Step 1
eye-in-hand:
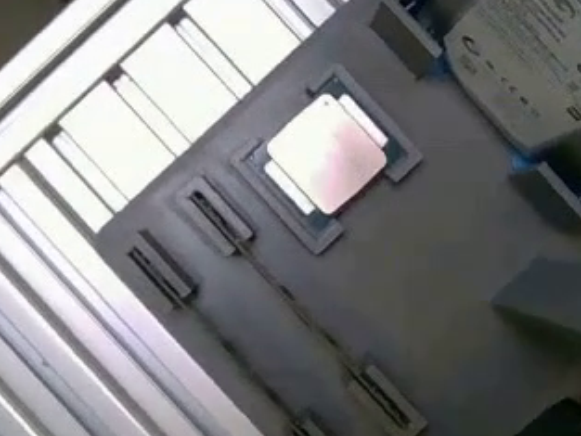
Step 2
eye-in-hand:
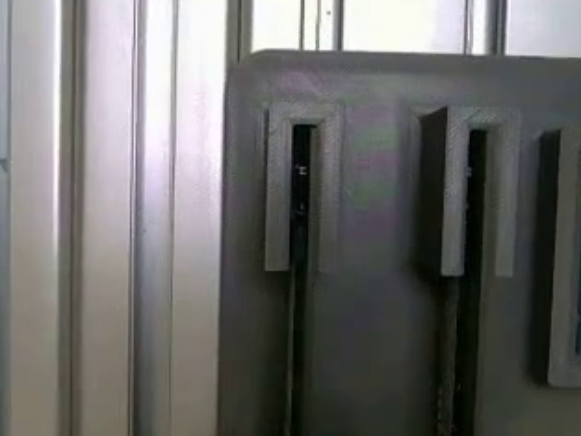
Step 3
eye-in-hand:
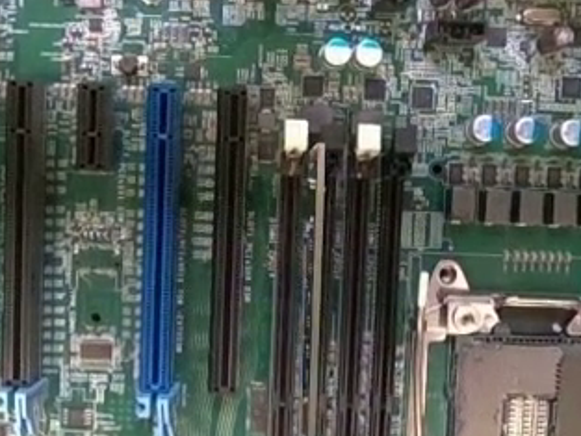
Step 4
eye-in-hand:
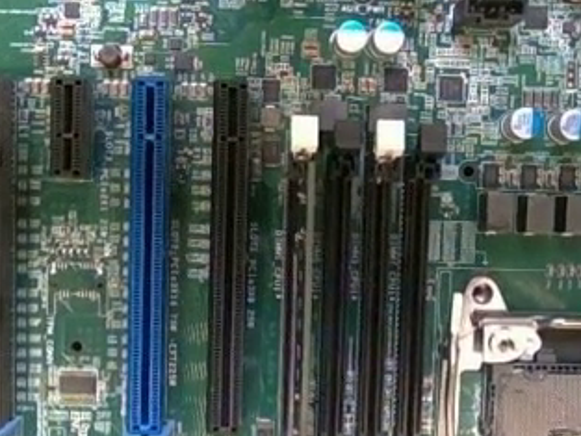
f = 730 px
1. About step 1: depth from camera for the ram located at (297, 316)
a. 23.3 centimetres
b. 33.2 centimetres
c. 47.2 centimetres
b
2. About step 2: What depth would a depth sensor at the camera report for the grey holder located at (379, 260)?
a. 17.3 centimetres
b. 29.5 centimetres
a
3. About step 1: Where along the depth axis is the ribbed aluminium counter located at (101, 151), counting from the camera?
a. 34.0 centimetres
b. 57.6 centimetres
a
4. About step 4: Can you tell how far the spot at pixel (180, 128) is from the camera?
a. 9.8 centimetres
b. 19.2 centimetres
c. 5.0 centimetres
b
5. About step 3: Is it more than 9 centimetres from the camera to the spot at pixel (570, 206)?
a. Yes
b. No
a
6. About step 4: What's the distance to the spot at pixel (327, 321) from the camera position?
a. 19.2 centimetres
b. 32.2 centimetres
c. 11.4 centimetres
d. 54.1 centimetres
a
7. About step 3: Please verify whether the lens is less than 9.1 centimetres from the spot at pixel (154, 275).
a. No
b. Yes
a
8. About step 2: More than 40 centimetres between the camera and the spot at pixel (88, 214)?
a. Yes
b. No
b
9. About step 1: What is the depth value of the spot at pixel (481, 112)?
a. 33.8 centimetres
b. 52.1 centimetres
a
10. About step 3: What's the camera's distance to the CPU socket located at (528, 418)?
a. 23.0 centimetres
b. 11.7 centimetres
a
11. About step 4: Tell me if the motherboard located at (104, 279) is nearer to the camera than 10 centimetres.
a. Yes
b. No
b
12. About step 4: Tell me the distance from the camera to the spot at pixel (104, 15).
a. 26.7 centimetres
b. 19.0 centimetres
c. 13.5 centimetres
b
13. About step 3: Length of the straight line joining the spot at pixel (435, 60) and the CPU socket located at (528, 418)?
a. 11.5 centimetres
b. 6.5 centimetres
a
